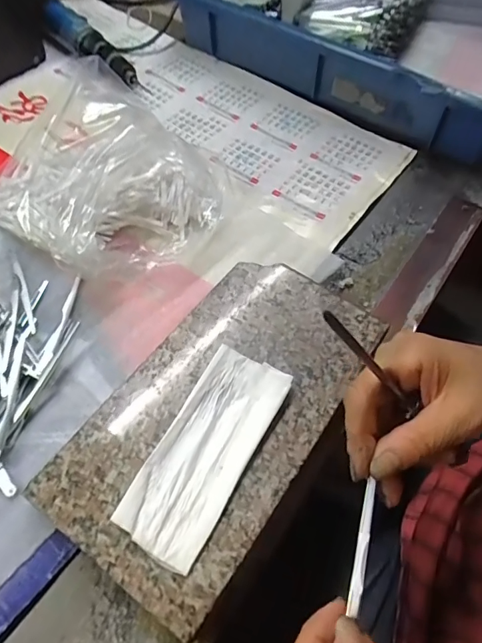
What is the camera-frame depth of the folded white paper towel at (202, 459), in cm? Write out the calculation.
Opposite edges: (257, 361), (146, 553)
True size across the view ≈ 14.2 cm
Size in the image = √((257 - 146)² + (553 - 361)²) = 222 px
Focal length ≈ 460 px
Depth = focal length · true size / size in the image = 460 · 14.2 / 222 = 29.4 cm
